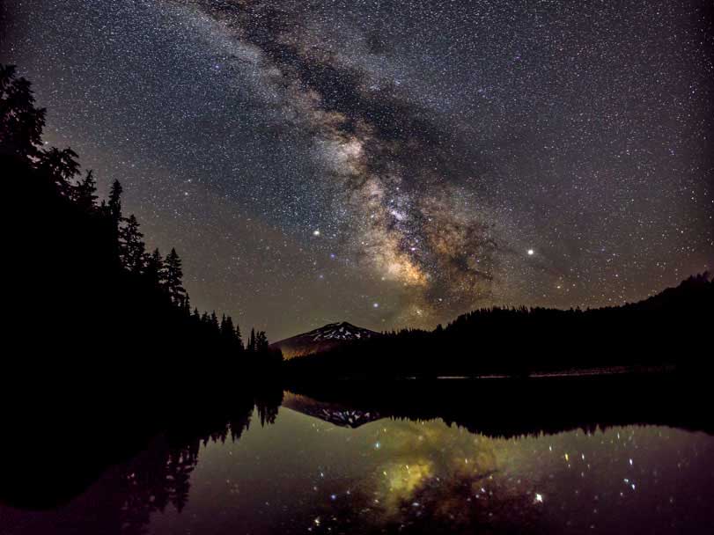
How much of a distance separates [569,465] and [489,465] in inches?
73.7

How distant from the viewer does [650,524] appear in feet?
17.5

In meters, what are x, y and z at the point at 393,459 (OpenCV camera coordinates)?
(1.02, 5.44, 10.30)

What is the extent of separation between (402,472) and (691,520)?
5313 mm

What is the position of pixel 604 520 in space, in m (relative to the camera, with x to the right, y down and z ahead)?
(3.79, 3.88, 5.57)

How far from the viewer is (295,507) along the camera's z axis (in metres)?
6.95

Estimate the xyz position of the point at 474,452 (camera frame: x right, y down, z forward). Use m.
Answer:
(3.43, 5.38, 10.57)

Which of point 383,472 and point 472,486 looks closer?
point 472,486

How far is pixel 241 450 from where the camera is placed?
12898 millimetres

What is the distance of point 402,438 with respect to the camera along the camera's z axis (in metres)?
13.7

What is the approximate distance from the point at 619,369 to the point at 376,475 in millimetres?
89426

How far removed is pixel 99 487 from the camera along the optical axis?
325 inches

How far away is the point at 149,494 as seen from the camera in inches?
304

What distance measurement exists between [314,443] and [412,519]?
906 centimetres

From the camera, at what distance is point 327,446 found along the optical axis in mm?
13328

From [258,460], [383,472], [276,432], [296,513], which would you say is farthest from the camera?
[276,432]

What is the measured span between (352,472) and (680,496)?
665cm

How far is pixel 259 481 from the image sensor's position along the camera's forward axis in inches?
353

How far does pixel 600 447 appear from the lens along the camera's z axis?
10594 millimetres

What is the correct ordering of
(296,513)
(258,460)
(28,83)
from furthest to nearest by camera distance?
1. (28,83)
2. (258,460)
3. (296,513)

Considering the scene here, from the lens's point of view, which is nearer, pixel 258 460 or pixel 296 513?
pixel 296 513

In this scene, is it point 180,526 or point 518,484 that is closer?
point 180,526

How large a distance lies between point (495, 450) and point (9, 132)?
48296 mm
